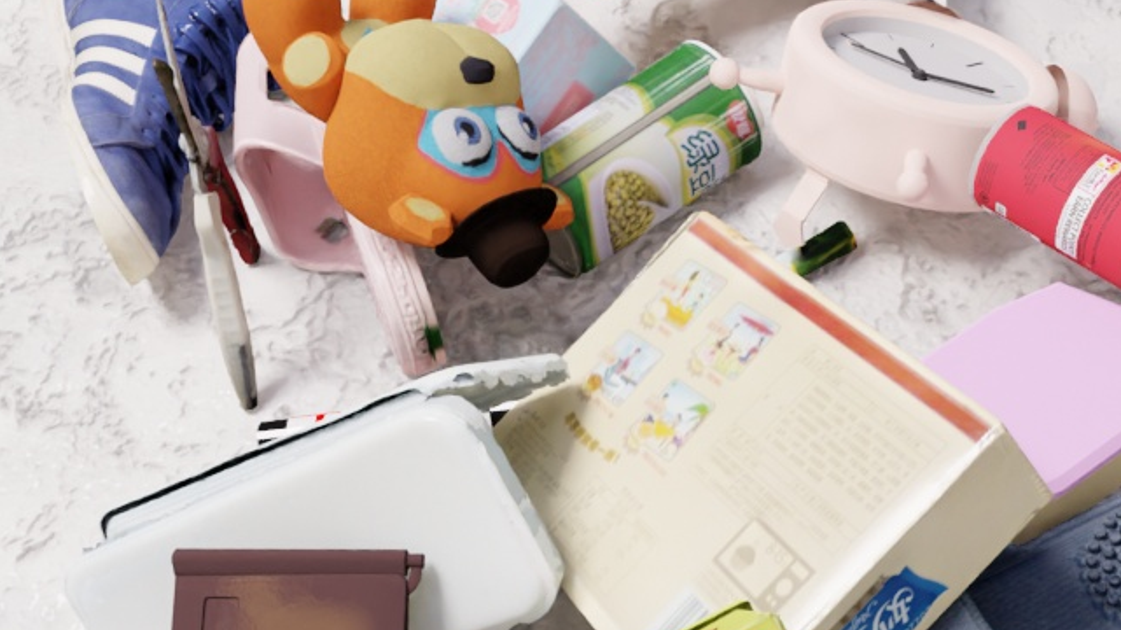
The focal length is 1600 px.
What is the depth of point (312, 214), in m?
0.754
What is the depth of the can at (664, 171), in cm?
78.9
